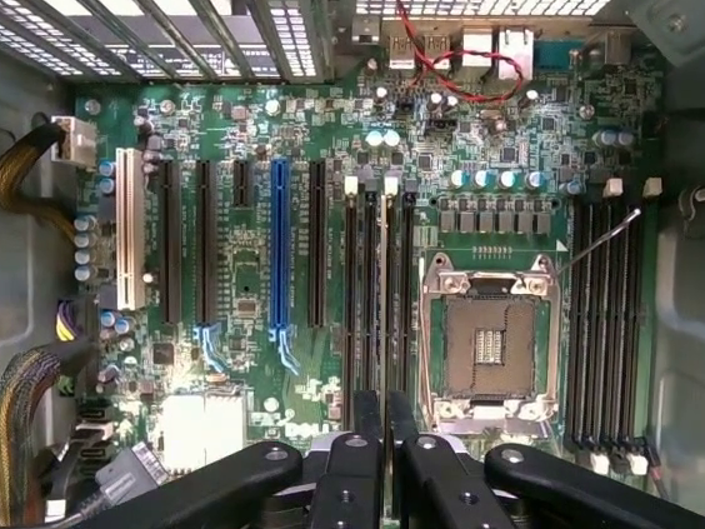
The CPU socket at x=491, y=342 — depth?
Roughly 27.3 centimetres.
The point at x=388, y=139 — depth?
Roughly 26.2 centimetres.
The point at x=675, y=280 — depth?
Roughly 26.1 centimetres.
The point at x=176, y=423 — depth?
Roughly 26.8 centimetres.
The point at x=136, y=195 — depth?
Roughly 25.8 centimetres.
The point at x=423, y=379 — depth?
Roughly 27.3 centimetres.
